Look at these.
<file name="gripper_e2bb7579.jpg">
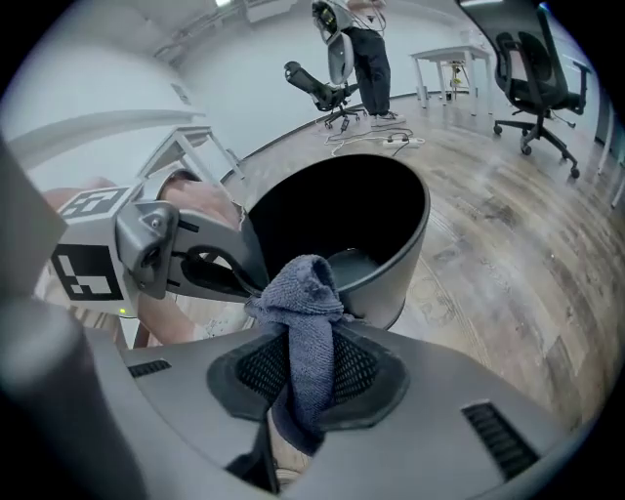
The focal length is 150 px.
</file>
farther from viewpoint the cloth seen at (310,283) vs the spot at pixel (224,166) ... the spot at pixel (224,166)
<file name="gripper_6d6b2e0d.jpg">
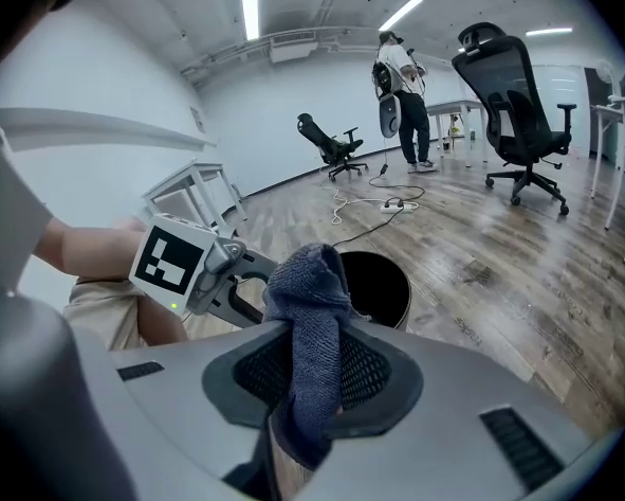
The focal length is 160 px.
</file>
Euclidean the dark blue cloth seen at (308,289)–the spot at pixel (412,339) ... 59 millimetres
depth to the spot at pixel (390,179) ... 1579 millimetres
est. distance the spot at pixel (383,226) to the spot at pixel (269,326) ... 917 millimetres
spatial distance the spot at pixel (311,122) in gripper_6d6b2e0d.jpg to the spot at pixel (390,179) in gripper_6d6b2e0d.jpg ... 1294 millimetres
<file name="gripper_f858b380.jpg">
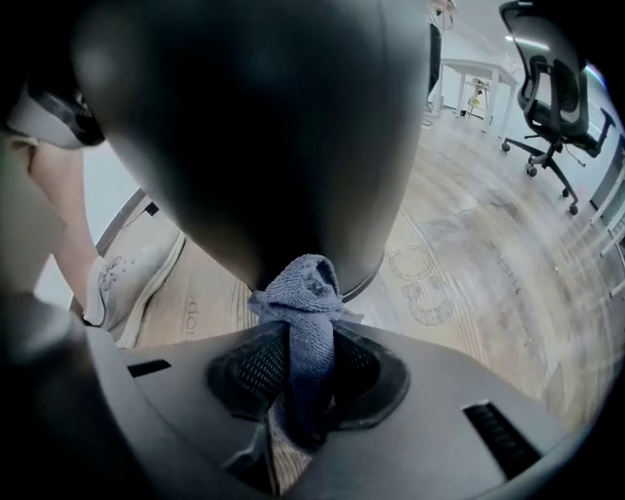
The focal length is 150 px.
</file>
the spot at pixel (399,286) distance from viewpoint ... 160 millimetres
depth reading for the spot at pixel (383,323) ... 140 millimetres
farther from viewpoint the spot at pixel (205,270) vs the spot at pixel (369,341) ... the spot at pixel (205,270)
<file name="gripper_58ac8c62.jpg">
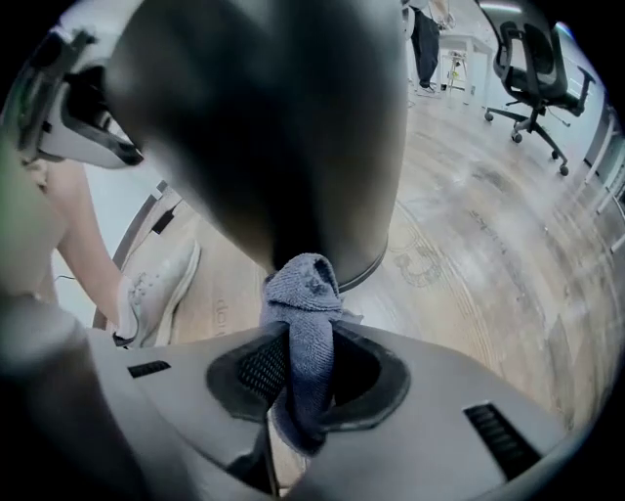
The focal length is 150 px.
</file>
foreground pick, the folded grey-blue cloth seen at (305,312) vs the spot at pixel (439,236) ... the folded grey-blue cloth seen at (305,312)
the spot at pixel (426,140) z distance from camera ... 349 millimetres
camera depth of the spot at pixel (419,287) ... 168 millimetres
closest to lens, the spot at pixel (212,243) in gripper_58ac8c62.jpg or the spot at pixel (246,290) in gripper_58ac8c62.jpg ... the spot at pixel (246,290) in gripper_58ac8c62.jpg
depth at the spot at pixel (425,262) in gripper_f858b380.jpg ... 168 millimetres
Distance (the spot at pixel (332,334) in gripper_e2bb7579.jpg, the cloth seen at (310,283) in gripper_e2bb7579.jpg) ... 37 millimetres
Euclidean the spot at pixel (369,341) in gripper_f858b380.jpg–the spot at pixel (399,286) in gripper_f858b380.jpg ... 119 millimetres
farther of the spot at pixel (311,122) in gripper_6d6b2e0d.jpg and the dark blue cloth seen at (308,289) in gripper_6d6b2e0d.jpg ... the spot at pixel (311,122) in gripper_6d6b2e0d.jpg
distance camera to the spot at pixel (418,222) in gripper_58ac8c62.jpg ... 216 millimetres
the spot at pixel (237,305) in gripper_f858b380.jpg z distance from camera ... 184 millimetres
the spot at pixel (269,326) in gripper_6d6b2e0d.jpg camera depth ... 90 millimetres
